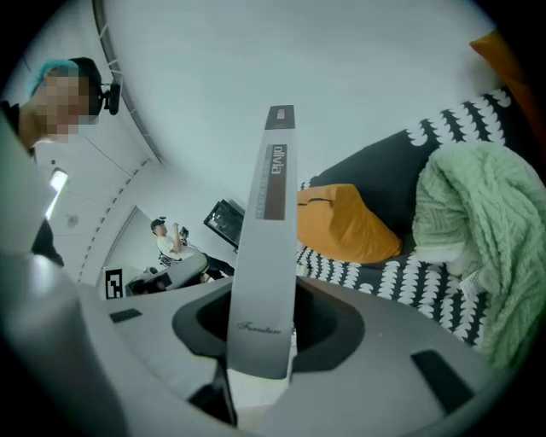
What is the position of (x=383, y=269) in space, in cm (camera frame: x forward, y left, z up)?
(31.9, -35.6, -17.7)

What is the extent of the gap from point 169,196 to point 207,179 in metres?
1.247

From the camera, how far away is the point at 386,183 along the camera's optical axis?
0.302m

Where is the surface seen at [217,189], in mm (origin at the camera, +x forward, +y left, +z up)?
(1747, 784, 344)

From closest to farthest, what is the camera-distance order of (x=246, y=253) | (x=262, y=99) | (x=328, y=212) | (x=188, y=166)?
(x=246, y=253), (x=328, y=212), (x=262, y=99), (x=188, y=166)

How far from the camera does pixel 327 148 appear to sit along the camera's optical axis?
43.6 centimetres

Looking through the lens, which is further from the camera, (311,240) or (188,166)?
(188,166)

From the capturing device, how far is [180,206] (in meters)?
2.185

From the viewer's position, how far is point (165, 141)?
1260mm

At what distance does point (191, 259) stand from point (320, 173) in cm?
57.0

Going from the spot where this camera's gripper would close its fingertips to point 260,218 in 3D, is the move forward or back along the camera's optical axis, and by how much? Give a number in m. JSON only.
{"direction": "back", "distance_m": 0.023}

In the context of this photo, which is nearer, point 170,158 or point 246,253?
point 246,253

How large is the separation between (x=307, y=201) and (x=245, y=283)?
1.193ft

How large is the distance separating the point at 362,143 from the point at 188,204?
2.695 m

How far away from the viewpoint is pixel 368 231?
292mm

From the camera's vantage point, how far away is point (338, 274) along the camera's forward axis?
45.4cm

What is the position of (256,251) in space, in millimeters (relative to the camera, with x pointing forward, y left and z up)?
(75, 9, -22)

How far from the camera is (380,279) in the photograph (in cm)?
31.0

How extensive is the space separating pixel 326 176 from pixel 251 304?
1.739 ft

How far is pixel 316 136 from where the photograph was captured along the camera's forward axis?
16.43 inches

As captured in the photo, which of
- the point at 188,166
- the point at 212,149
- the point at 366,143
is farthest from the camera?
the point at 188,166

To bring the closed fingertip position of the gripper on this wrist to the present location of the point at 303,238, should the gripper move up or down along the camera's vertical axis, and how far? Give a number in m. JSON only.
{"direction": "down", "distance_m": 0.037}

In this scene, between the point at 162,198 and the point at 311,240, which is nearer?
the point at 311,240

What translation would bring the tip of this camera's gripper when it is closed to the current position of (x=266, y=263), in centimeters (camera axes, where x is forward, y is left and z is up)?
(-3.4, -0.4, 2.4)

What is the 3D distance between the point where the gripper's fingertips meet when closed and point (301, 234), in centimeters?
36.6

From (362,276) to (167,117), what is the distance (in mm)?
1673

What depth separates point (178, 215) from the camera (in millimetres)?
2159
